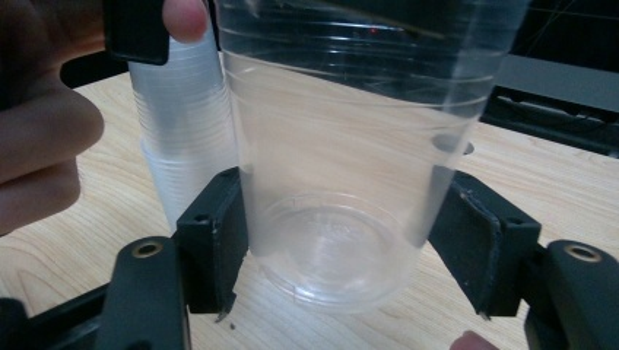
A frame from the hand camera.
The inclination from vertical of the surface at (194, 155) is 5 degrees.
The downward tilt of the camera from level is 38 degrees.
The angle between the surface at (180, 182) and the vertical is 0 degrees.
